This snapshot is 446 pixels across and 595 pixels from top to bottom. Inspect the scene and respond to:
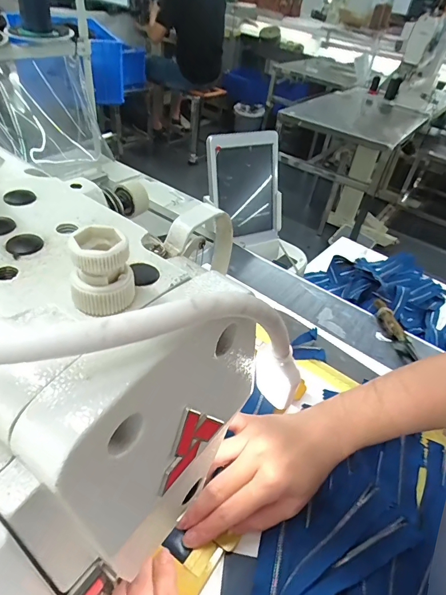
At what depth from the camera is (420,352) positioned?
498 mm

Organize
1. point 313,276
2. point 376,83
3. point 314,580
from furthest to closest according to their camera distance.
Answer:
point 376,83 > point 313,276 > point 314,580

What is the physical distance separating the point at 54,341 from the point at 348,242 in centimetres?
117.4

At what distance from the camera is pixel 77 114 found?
2.957ft

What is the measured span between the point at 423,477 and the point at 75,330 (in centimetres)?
39.0

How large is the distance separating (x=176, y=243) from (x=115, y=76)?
156.4 centimetres

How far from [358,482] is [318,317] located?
21.9cm

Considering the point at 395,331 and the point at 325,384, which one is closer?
the point at 325,384

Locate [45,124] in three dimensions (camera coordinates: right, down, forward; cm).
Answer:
(-37.4, -36.4, 81.3)

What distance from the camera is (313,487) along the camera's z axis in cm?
31.2

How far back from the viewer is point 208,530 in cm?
29.1

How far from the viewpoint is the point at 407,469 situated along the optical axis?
1.195 ft

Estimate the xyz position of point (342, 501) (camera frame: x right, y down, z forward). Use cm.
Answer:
(10.5, 18.0, 34.0)

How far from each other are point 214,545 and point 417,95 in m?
2.185

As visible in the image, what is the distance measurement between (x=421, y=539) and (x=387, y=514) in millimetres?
30

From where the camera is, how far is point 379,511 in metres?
0.333

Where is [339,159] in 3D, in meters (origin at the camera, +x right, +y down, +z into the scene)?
(0.675, -0.801, 2.238)

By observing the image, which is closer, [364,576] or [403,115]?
[364,576]

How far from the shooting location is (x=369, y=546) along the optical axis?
310 mm

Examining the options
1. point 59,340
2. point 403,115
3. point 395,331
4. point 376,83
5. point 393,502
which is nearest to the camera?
point 59,340

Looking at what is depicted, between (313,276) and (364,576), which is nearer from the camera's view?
(364,576)

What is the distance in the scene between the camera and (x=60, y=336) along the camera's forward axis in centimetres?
9.3

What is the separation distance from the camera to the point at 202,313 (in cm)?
11.4
